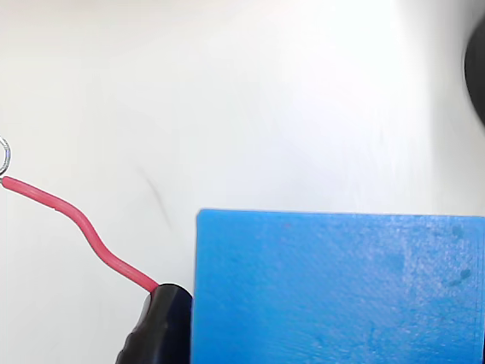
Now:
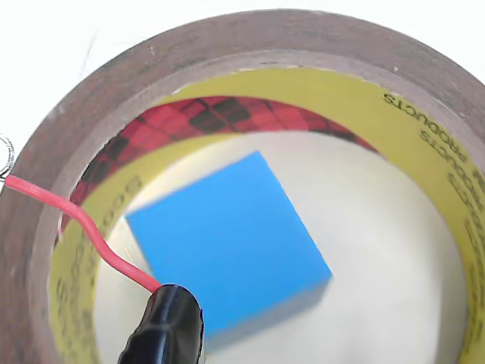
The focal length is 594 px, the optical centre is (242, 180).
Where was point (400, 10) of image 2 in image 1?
out of view
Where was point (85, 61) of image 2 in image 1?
out of view
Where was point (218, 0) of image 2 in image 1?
out of view
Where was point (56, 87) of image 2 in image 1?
out of view
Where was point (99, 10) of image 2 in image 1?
out of view
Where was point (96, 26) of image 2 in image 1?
out of view
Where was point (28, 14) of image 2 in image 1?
out of view
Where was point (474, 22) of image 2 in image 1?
out of view
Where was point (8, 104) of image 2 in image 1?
out of view
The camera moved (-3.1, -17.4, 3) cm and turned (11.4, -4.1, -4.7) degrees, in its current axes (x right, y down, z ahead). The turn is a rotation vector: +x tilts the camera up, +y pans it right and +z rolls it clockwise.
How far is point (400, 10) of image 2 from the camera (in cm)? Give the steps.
In image 1: out of view, so can't triangulate
Depth ≈ 26.0 cm
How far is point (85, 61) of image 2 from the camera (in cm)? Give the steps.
In image 1: out of view, so can't triangulate
Depth ≈ 25.5 cm
